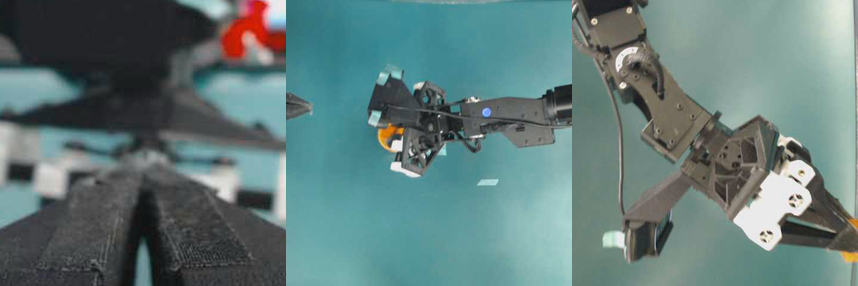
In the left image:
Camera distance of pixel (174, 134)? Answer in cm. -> Its depth is about 27.6 cm.
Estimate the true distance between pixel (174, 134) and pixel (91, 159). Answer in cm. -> 3.7 cm or so.
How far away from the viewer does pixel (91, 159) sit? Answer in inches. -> 11.3 in.
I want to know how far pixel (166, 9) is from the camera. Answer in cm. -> Its depth is about 23.9 cm.
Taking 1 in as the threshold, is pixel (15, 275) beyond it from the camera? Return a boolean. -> True
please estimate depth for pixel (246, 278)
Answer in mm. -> It's roughly 61 mm from the lens.
